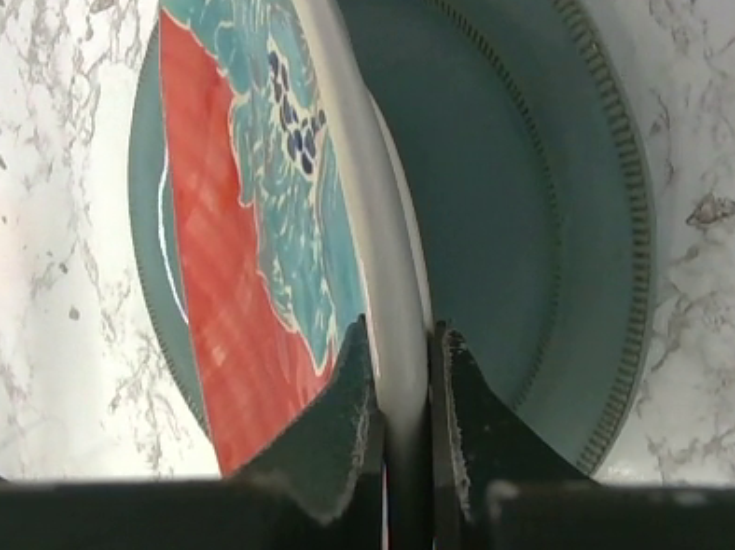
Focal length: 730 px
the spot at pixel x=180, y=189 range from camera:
11 inches.
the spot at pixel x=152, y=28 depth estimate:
12 inches.
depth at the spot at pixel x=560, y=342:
8 inches.
